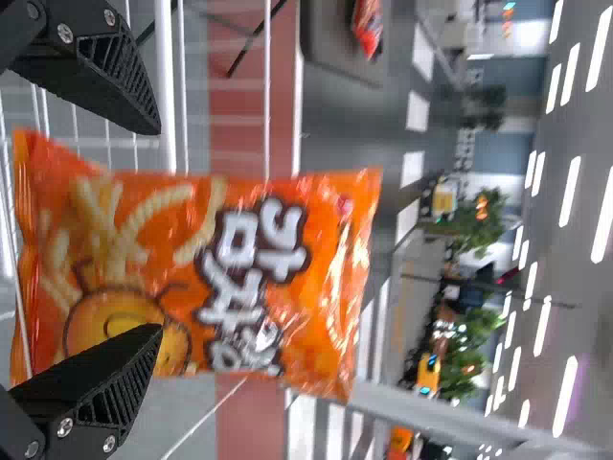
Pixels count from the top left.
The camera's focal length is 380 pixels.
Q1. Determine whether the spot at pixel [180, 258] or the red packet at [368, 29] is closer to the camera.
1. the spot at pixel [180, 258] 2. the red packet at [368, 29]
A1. 1.

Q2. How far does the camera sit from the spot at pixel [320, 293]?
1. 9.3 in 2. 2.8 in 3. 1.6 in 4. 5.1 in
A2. 1.

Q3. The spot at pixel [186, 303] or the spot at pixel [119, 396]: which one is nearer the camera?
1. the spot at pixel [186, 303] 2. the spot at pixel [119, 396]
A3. 2.

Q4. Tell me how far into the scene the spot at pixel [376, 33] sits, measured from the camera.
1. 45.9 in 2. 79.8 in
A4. 1.

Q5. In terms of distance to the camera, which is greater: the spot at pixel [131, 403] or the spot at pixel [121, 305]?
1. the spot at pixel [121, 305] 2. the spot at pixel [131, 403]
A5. 1.

